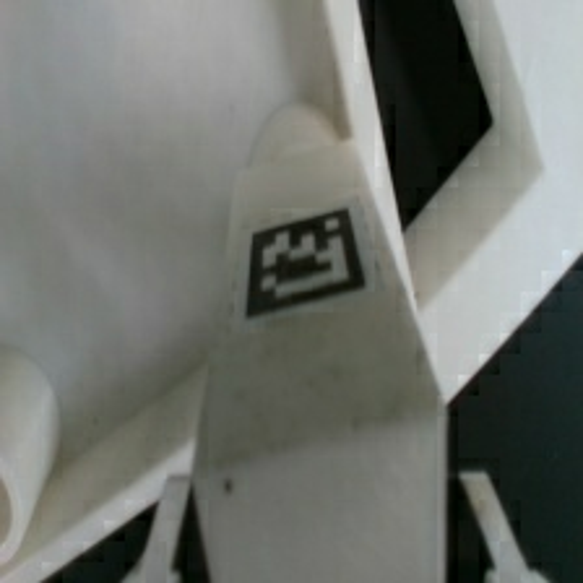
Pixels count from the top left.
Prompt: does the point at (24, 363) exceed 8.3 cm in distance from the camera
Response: Yes.

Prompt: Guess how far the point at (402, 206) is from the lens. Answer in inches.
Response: ~5.4 in.

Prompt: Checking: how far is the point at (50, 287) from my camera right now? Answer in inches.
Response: ~5.6 in.

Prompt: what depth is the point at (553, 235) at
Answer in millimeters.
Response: ~116 mm.

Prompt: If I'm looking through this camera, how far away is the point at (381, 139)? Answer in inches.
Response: ~4.6 in.

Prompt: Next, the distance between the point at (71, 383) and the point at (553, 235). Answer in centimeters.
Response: ~16.1 cm.

